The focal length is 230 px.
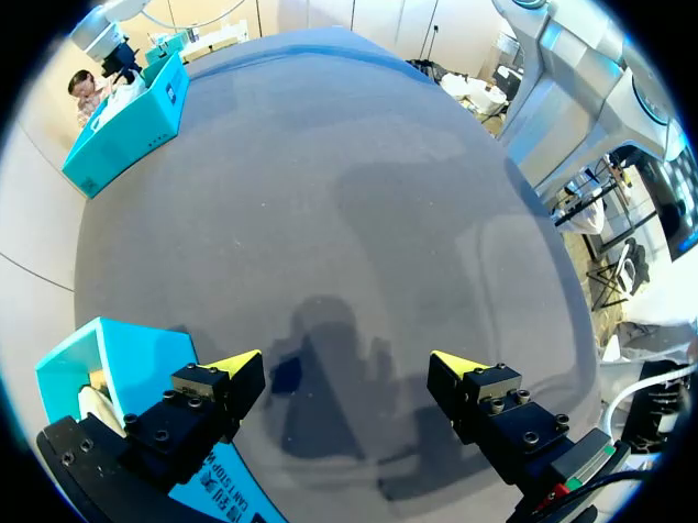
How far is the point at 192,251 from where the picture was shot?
26.1 centimetres

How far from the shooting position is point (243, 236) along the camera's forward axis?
0.273m

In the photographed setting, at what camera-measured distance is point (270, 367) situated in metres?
0.225

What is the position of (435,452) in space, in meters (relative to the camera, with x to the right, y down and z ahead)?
(0.108, 0.234, 0.199)

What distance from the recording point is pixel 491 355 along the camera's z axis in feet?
0.803

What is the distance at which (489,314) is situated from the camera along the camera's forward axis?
0.861ft

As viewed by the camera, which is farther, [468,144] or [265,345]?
[468,144]

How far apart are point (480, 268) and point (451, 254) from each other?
0.165 feet

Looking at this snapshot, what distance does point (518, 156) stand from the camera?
57.7 cm

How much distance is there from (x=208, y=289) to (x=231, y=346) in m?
0.076

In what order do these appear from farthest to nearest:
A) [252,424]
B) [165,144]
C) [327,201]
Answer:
[165,144], [327,201], [252,424]

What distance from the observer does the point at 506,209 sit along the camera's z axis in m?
0.325

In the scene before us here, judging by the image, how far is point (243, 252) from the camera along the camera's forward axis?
0.266 m

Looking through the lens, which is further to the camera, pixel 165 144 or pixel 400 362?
pixel 165 144

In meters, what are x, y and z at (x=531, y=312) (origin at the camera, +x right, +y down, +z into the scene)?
(0.278, 0.076, 0.268)

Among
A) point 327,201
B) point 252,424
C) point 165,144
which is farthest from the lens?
point 165,144

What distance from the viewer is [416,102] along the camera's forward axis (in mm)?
404

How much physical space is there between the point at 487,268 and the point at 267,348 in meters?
0.300

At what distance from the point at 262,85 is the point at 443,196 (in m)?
0.477

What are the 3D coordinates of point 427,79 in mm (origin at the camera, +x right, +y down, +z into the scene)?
(211, -494, 460)

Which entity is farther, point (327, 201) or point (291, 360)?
point (327, 201)

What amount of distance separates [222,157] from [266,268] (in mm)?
220

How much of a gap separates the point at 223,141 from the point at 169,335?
32.9cm
